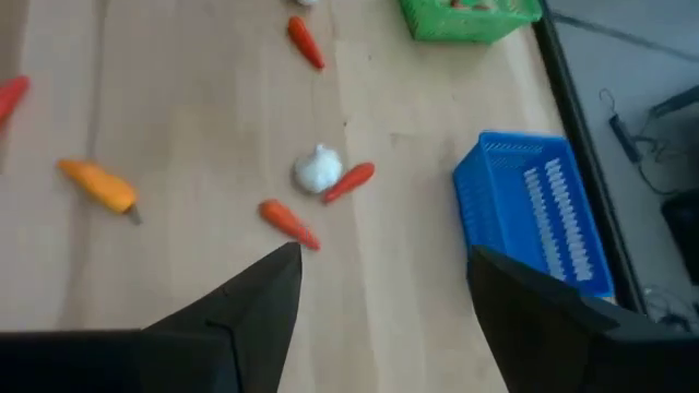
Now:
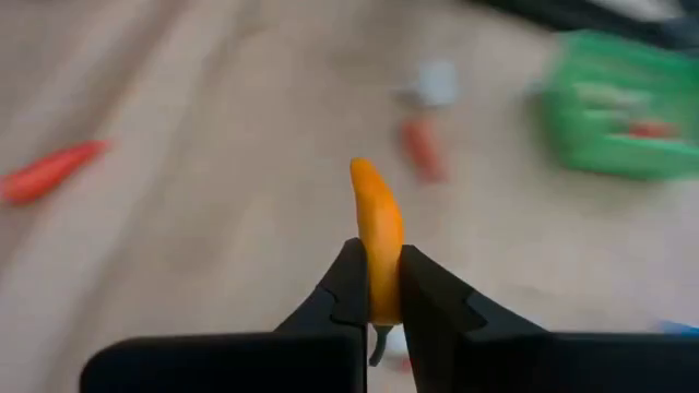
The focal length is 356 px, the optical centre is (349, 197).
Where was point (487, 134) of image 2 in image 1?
[358, 20]
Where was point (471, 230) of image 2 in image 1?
[357, 99]
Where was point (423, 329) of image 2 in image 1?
on the gripper
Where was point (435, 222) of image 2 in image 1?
[329, 97]
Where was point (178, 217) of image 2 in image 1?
[127, 131]
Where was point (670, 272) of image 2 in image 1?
[498, 103]
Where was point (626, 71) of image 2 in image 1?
out of view
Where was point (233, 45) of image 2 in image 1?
out of view
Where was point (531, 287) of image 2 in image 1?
[405, 131]
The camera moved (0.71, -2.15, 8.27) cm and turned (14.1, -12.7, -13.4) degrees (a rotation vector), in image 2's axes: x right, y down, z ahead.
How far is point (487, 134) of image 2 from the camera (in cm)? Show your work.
In image 1: (358, 20)
Lens distortion: small
With the camera's turn undone = (358, 20) rotated by (-14.1, 12.7, 13.4) degrees = (464, 129)
Disparity in x = 464 − 487 = -23 px
Pixels from centre = 464 − 349 = 115 px
Depth = (focal length × move right − pixels from centre × move ahead) / disparity = (356 × 0.71 − 115 × 8.27) / (-23) = (252.76 − 951.05) / (-23) = -698.29 / (-23) = 30.4 cm
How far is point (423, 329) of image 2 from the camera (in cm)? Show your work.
In image 1: it moves with the camera, so can't triangulate
Depth ≈ 8.0 cm
